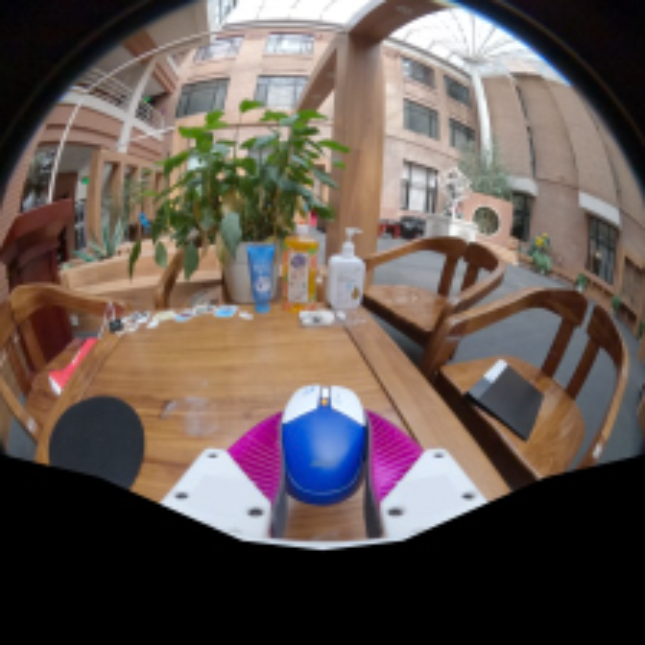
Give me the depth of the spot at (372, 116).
125.7 cm
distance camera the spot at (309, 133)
79.1 cm
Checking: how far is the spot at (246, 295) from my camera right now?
101.9 cm
